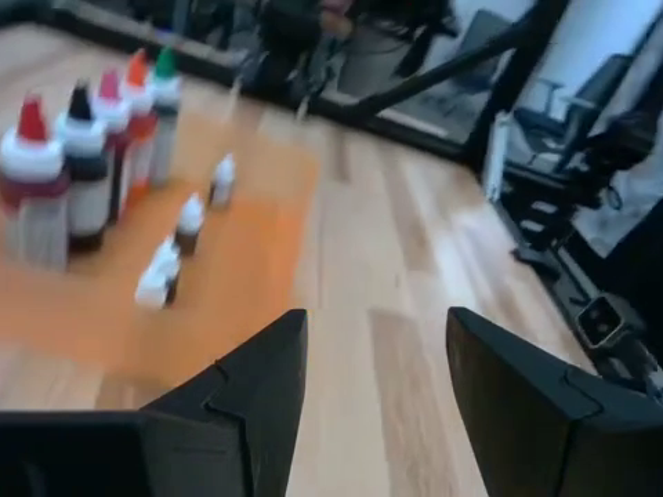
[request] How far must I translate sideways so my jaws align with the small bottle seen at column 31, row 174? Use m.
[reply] left 0.177 metres
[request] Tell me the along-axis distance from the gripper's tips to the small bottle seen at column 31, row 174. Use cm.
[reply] 14.1 centimetres
